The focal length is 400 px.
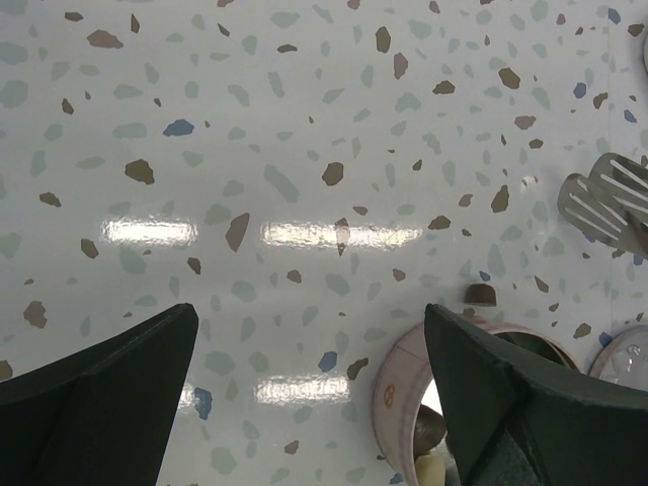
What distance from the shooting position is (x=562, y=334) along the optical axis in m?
0.33

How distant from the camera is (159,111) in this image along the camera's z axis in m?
0.26

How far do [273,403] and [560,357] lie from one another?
0.20 meters

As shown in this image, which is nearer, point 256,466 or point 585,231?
point 256,466

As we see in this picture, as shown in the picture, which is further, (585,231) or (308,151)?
(585,231)

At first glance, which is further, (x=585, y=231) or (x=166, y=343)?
(x=585, y=231)

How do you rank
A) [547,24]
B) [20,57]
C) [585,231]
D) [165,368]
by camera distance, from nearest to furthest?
1. [165,368]
2. [20,57]
3. [585,231]
4. [547,24]

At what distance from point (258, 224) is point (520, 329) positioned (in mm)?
184

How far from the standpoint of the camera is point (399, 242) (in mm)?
297

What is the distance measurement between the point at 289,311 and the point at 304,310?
1.1 centimetres

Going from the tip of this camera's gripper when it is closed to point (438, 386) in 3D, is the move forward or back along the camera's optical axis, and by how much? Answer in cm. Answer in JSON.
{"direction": "back", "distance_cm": 1.8}

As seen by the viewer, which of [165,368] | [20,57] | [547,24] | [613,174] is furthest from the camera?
[547,24]

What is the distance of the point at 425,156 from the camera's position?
304mm

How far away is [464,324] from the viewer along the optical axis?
0.12 meters

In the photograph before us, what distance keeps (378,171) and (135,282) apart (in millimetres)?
185

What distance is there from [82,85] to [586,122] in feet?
1.29

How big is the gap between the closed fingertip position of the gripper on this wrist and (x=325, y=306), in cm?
13.5

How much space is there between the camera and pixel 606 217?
0.29 metres

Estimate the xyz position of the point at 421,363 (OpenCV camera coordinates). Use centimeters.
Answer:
(5.7, 7.4, 24.7)

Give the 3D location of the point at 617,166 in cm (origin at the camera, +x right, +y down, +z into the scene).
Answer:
(20.7, -5.8, 28.2)

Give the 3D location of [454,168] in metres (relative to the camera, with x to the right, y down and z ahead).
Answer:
(0.097, -0.061, 0.309)

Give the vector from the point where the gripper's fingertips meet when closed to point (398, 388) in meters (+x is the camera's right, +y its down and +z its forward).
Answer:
(0.052, 0.067, 0.105)

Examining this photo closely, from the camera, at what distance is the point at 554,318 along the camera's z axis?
12.82 inches

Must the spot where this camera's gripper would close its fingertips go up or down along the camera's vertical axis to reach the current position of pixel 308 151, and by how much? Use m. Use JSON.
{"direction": "up", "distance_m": 0.092}

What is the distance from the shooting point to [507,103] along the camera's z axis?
12.69 inches

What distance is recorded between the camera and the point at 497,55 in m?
0.32

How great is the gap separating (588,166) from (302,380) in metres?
0.30
